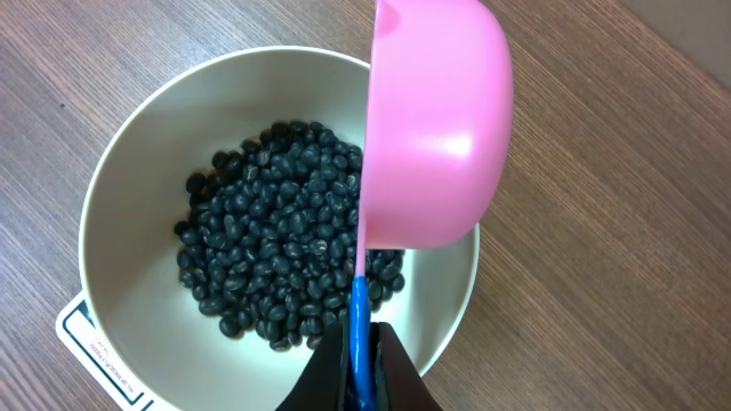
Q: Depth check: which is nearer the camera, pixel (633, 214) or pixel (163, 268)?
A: pixel (163, 268)
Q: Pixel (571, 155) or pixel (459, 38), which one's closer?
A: pixel (459, 38)
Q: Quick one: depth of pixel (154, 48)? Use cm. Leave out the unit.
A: 28.1
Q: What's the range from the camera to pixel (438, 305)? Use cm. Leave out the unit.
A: 17.1
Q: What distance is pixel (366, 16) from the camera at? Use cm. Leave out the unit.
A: 29.7
